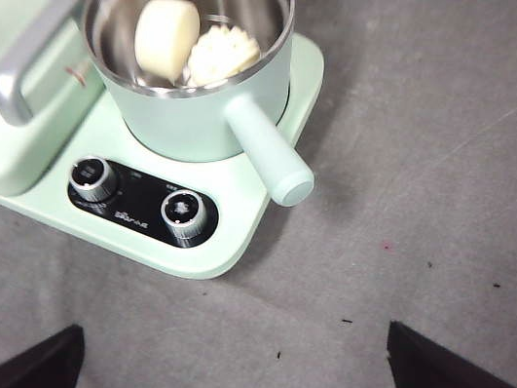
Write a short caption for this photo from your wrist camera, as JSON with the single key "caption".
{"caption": "A pale green countertop cooking appliance with a pot on it, standing on a grey surface"}
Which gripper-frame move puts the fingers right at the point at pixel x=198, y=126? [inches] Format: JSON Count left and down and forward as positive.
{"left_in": 1.1, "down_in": -1.1, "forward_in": 9.0}
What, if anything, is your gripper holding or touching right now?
The gripper isn't holding or touching anything that can be seen.
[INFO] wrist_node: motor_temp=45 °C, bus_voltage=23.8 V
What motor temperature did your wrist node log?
The logged motor temperature is 45 °C.
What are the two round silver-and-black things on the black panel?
control knobs
